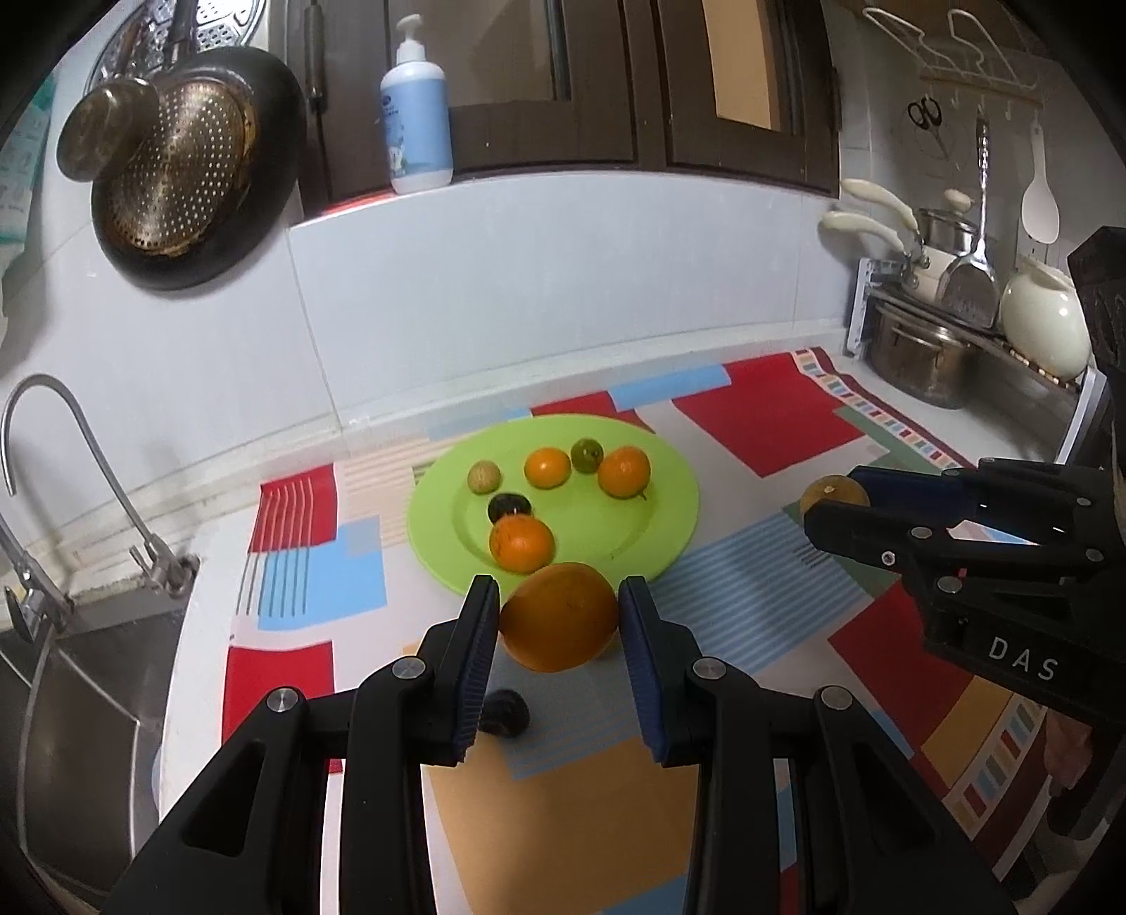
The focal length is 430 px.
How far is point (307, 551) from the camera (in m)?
0.307
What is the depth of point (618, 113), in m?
0.349
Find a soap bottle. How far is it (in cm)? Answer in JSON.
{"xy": [408, 150], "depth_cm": 27.3}
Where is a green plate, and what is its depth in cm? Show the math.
Pixel: (635, 535)
Edge pixels: (407, 513), (698, 493)
Size in the image = √((698 - 407)² + (513 - 493)²) = 292 px
Actual size ≈ 21.5 cm
Depth = focal length × actual size / size in the image = 430 × 21.5 / 292 = 31.7 cm
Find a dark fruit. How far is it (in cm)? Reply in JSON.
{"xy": [506, 503], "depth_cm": 29.7}
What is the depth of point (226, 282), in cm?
26.4
